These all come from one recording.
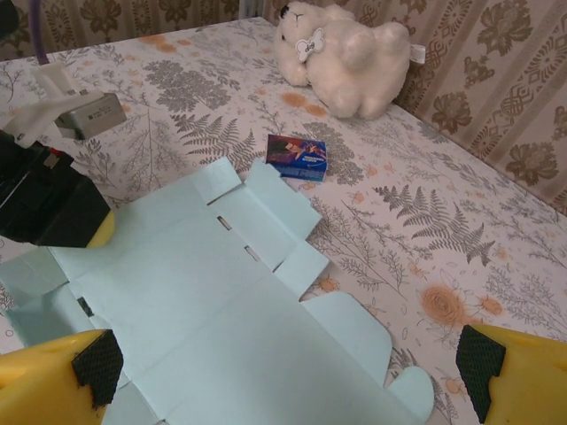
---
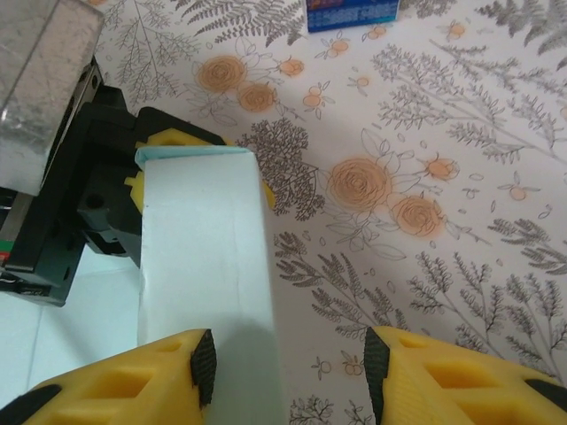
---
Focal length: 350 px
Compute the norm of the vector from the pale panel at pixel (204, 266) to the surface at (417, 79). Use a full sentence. From the pale panel at pixel (204, 266) to the surface at (417, 79) it is 22.8 cm.
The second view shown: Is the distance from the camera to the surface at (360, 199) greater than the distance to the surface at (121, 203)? yep
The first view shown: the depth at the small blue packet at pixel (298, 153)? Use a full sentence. The depth of the small blue packet at pixel (298, 153) is 41.8 cm.
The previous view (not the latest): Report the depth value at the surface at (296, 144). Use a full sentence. Relative to the camera, the surface at (296, 144) sits at a depth of 42.8 cm.
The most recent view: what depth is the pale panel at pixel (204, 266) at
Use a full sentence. Relative to the camera, the pale panel at pixel (204, 266) sits at a depth of 10.9 cm.
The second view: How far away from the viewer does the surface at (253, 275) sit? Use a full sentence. The z-distance from the camera to the surface at (253, 275) is 10.8 cm.
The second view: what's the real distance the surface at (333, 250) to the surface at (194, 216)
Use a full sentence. In the real scene, the surface at (333, 250) and the surface at (194, 216) are separated by 11.4 cm, point to point.
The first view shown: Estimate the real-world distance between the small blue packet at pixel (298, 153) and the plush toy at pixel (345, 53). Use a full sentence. The small blue packet at pixel (298, 153) and the plush toy at pixel (345, 53) sit about 15.1 cm from each other.
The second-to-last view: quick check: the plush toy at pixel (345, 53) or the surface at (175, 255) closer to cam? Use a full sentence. Of the plush toy at pixel (345, 53) and the surface at (175, 255), the shallower in depth is the surface at (175, 255).
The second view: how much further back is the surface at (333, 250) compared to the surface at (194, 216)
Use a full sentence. Behind the surface at (194, 216), at a greater camera distance, sits the surface at (333, 250), by 9.4 cm.
